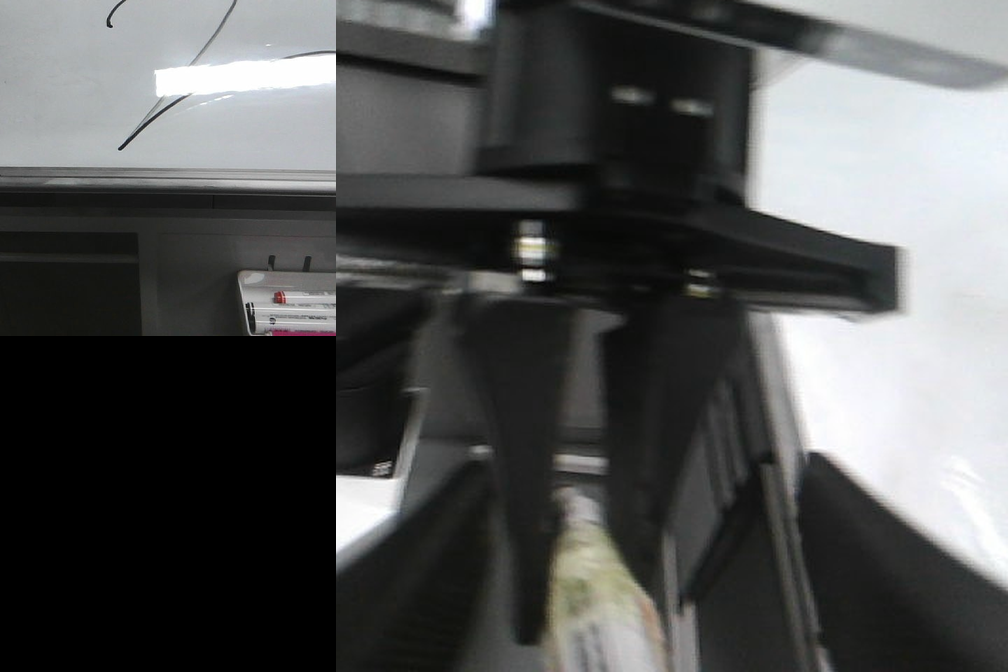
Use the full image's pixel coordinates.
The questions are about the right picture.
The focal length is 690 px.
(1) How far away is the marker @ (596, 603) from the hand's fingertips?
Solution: 18 mm.
